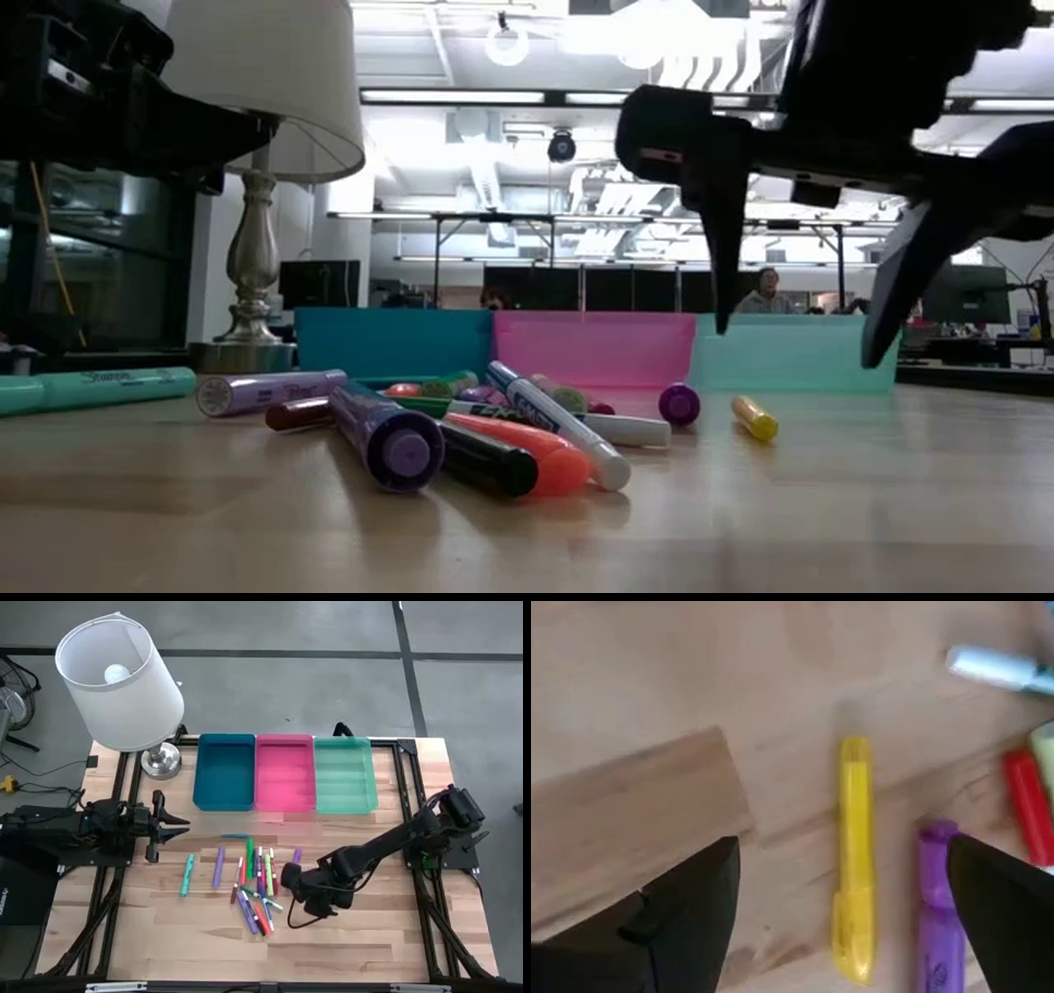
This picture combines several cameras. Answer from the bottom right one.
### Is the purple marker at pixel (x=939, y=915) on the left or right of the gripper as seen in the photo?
Right

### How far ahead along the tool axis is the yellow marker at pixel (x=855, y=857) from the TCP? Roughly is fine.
3 centimetres

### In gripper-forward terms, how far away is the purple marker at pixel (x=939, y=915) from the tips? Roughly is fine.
3 centimetres

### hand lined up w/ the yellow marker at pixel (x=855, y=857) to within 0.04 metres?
Yes

